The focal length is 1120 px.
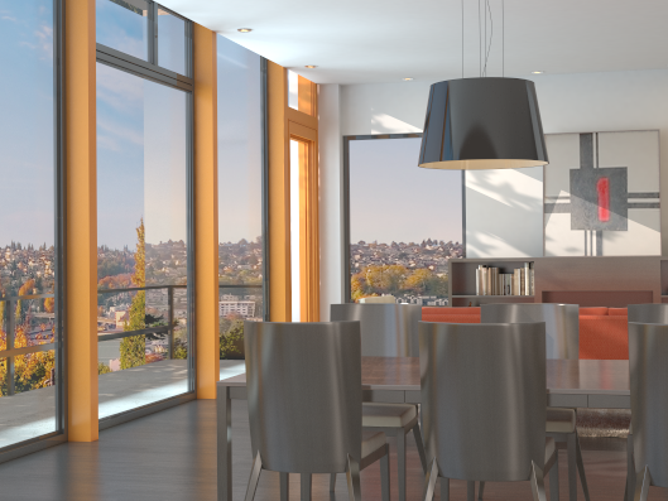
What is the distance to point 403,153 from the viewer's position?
12647mm

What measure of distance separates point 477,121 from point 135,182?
448cm

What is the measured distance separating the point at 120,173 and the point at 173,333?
1.57m

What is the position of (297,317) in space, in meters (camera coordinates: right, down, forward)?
(-0.40, 0.73, 12.17)

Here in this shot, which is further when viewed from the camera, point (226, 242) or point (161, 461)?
point (226, 242)

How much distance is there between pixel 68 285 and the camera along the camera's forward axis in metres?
7.45

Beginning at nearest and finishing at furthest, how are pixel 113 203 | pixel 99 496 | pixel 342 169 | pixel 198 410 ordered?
pixel 99 496 → pixel 113 203 → pixel 198 410 → pixel 342 169

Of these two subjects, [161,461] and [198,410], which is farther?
[198,410]

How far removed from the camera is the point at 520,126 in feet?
15.2

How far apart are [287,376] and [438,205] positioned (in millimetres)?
8468

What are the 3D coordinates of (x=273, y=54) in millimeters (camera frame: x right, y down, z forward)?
(-584, -1885, 10758)

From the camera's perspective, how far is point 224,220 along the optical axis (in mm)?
10330

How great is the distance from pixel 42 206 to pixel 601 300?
6223 mm

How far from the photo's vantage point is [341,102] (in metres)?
12.8

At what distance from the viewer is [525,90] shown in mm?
4677

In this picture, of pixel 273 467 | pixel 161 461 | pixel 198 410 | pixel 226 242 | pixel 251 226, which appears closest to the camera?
pixel 273 467

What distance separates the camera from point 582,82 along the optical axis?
39.5ft

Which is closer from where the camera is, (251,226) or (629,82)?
(251,226)

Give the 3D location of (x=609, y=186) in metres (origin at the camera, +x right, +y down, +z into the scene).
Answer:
(2.89, -0.68, 11.74)

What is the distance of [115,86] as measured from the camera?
8227 mm

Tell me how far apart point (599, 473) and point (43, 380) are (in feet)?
11.5

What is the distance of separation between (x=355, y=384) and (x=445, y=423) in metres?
0.38

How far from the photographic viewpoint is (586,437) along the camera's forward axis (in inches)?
290
